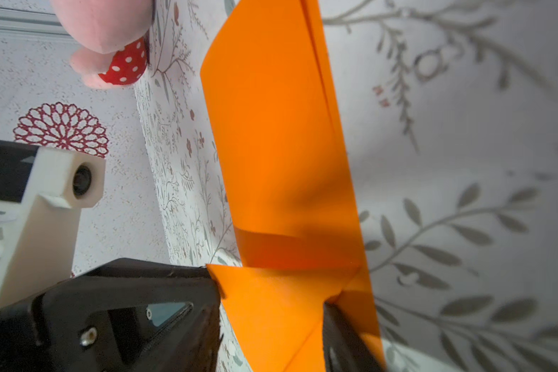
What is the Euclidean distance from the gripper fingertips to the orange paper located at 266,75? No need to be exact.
0.09 metres
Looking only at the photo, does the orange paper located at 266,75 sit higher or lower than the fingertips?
higher
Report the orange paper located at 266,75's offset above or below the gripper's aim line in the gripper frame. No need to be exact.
up: 0.08 metres
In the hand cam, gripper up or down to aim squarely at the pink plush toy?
up
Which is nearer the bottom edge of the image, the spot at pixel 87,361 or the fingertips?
the spot at pixel 87,361
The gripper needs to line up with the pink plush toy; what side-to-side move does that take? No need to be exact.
left: 0.14 metres
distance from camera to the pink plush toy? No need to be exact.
0.20 metres
